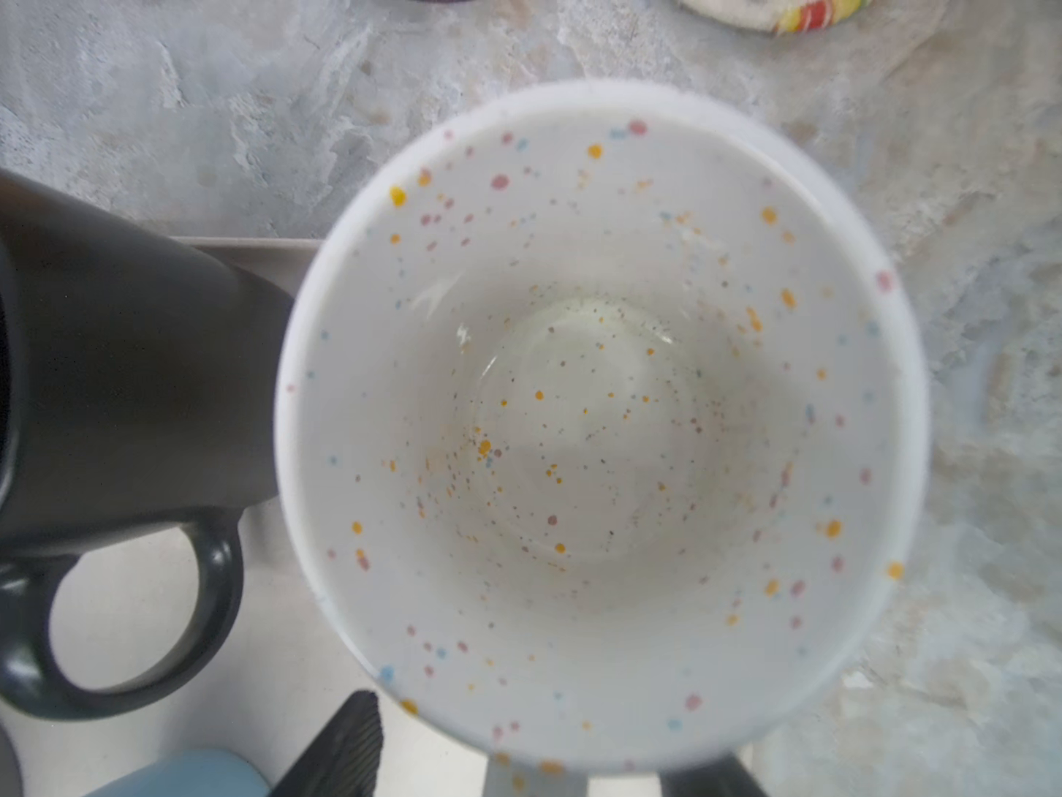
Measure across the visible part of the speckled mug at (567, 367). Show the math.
Actual size ≈ 8.8 cm
Edge pixels: (432, 132), (772, 724)
Size in the image = √((772 - 432)² + (724 - 132)²) = 683 px
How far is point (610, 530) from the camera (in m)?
0.156
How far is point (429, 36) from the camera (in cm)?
17.0
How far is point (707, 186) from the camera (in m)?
0.070
